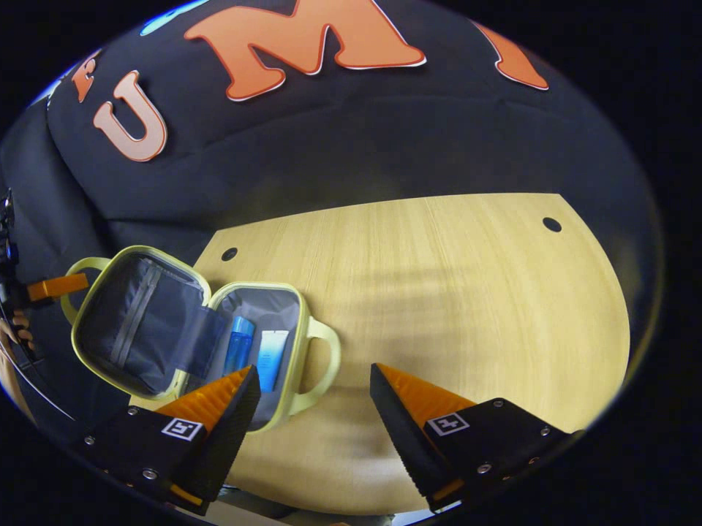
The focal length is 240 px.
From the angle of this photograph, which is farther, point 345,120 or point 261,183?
point 261,183

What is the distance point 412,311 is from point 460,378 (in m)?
0.150

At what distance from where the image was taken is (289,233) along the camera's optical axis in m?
0.599

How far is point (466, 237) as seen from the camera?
45.3 centimetres

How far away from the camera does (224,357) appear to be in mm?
356

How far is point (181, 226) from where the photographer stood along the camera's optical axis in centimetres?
63.1

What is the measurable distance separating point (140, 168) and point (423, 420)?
2.515 ft

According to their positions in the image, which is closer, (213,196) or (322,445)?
(322,445)

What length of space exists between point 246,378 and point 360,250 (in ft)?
1.321

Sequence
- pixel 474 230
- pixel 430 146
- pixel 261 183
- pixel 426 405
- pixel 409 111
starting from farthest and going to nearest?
pixel 261 183 → pixel 474 230 → pixel 430 146 → pixel 409 111 → pixel 426 405

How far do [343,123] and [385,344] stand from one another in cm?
44.6

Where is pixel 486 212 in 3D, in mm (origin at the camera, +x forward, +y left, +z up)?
(483, -328, 133)

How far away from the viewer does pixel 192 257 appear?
735 mm

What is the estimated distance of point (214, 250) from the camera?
0.638m

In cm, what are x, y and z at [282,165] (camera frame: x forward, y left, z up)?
(47.0, 14.3, 24.9)

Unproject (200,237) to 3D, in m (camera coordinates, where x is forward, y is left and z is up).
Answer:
(0.693, 0.514, 0.105)

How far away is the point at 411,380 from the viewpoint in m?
0.121

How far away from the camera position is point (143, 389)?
24.3cm

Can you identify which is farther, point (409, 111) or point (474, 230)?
point (474, 230)

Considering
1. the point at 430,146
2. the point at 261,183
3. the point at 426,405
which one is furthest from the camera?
the point at 261,183

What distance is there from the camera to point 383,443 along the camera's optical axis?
0.765ft

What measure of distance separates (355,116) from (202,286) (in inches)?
19.59

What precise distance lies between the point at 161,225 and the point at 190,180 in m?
0.308
